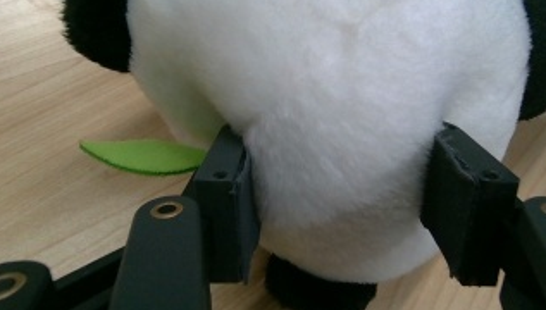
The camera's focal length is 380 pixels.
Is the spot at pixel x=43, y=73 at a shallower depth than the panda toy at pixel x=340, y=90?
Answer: No
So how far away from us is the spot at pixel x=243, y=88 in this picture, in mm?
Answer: 82 mm
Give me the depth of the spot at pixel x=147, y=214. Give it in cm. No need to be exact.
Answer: 7 cm
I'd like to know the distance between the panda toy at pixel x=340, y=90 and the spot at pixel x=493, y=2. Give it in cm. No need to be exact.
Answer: 5 cm
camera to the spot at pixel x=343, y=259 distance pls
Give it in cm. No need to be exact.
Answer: 10 cm
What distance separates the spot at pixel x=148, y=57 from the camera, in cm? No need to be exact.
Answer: 9 cm
